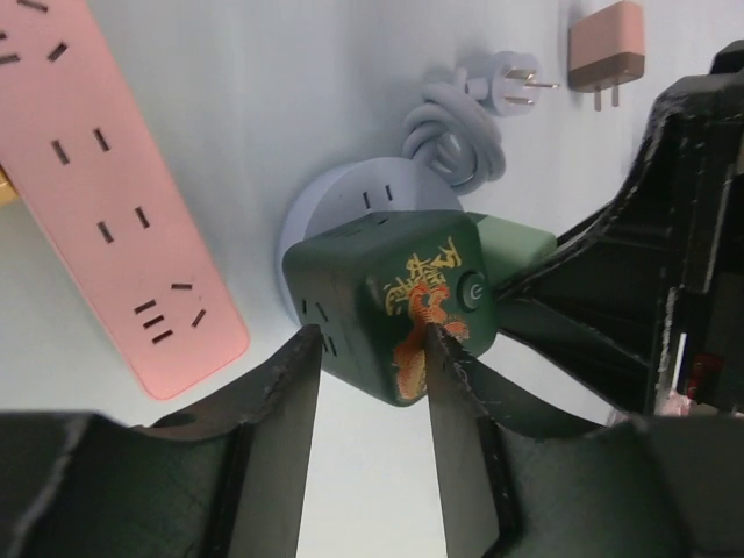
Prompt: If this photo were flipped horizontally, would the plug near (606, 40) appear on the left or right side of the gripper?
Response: Left

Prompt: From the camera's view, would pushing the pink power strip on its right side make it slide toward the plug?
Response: No

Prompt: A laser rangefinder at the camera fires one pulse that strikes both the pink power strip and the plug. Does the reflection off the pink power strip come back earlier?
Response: Yes

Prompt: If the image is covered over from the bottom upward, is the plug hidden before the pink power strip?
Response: No

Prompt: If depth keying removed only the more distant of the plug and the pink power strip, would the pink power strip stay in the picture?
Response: Yes

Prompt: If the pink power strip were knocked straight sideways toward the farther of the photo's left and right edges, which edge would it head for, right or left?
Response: Right

